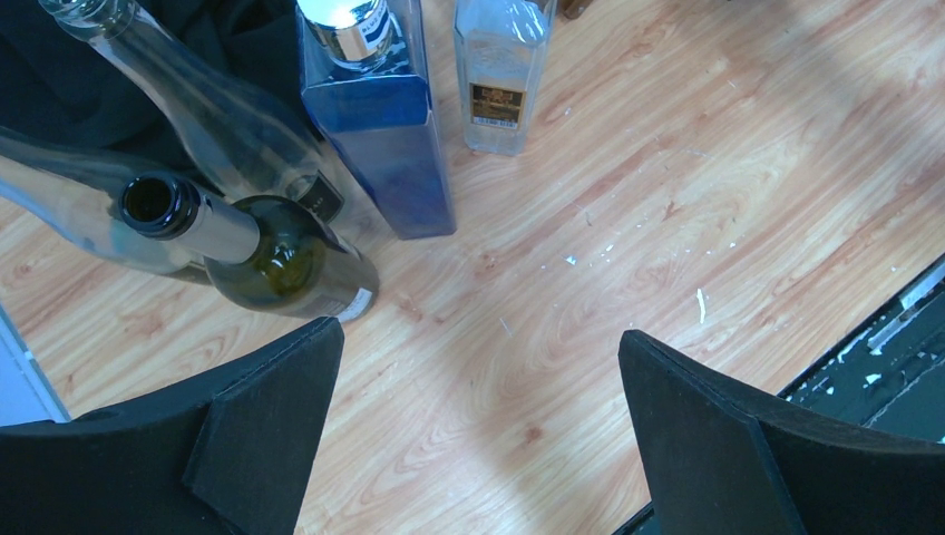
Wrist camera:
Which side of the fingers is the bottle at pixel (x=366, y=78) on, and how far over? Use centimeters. 5.4 centimeters to the left.
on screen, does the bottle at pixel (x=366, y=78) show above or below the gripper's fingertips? Above.
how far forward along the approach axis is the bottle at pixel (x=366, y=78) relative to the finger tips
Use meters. About 0.123 meters.
